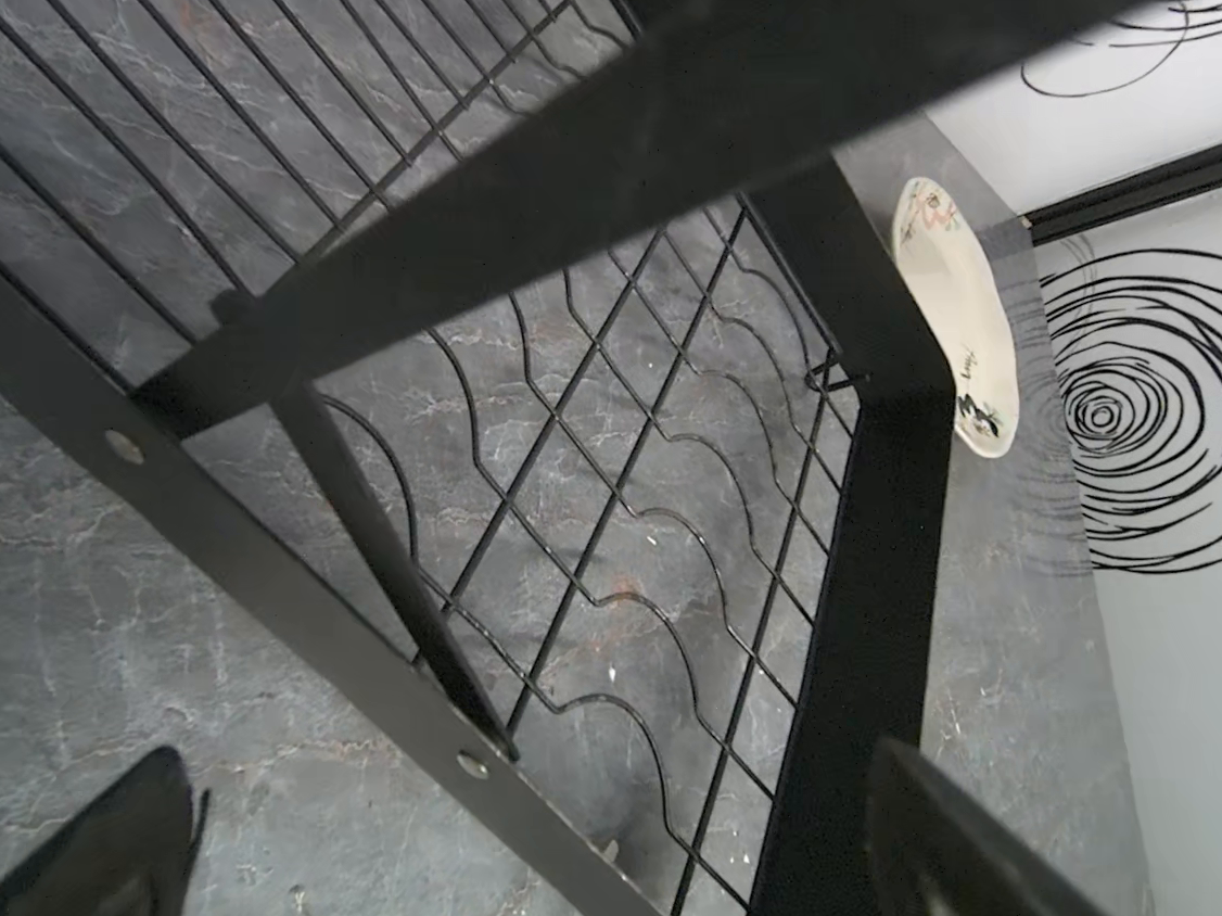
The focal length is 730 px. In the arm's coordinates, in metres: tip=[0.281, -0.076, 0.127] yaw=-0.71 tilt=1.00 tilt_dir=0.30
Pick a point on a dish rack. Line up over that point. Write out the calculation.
Dish rack: at (234, 38)
Where the gripper would land: (215, 711)
Gap right in the image ~ -0.021 m (measured parallel to the ground, though from here the point appears right of the landing spot)
Gap up in the image ~ 0.176 m
Image right, in the arm's axes = (cos(yaw), sin(yaw)) = (cos(-0.71), sin(-0.71)) = (0.758, -0.652)
Image up, in the arm's axes = (-sin(yaw), cos(yaw)) = (0.652, 0.758)
Move = gap right * image right + gap up * image up = -0.021 * (0.758, -0.652) + 0.176 * (0.652, 0.758) = (0.099, 0.147) m
Goal = tip + move = (0.281, -0.076) + (0.099, 0.147) = (0.380, 0.071) m
Distance to move = sqrt(0.099**2 + 0.147**2) = 0.177 m
Lined up before moving (within 0.02 m)? 0.177 >= 0.02, so no
